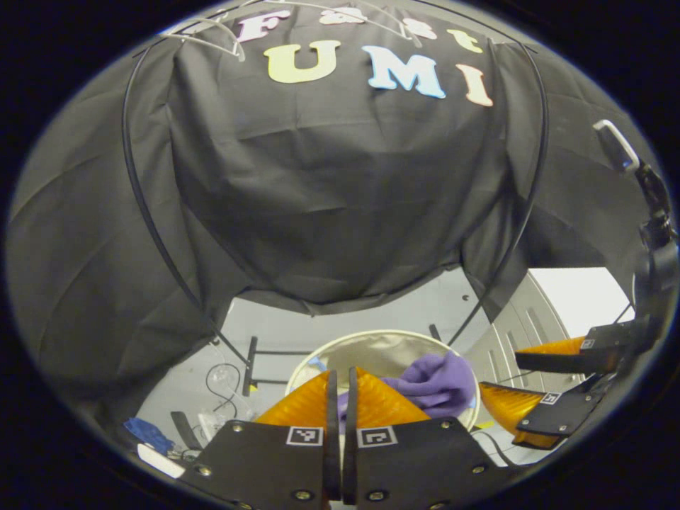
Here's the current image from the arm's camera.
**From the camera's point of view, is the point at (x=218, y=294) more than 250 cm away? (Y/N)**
N

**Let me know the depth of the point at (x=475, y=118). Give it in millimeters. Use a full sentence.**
From where the picture was taken, the point at (x=475, y=118) is about 646 mm away.

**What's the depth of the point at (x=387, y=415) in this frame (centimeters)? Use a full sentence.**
The range from the camera to the point at (x=387, y=415) is 7.8 cm.

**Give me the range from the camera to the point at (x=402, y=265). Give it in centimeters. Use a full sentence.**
The point at (x=402, y=265) appears at a camera distance of 109.4 cm.

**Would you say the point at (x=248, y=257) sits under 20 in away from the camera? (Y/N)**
N

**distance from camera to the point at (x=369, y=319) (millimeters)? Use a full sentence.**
The z-distance from the camera to the point at (x=369, y=319) is 1181 mm.

